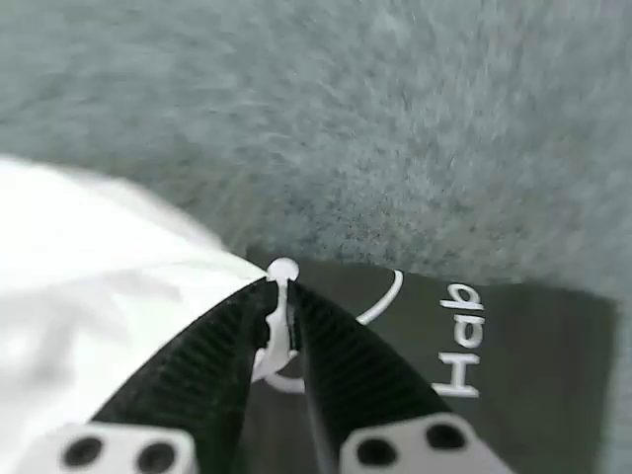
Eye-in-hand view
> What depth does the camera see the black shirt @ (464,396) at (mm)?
186 mm
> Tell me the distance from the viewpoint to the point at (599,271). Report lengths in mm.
220 mm
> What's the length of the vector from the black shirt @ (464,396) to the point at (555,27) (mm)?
171 mm
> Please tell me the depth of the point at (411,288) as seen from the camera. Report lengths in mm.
188 mm
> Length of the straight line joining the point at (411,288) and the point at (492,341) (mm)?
41 mm
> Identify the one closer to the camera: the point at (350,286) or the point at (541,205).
The point at (350,286)
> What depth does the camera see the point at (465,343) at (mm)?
187 mm
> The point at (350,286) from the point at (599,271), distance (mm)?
130 mm
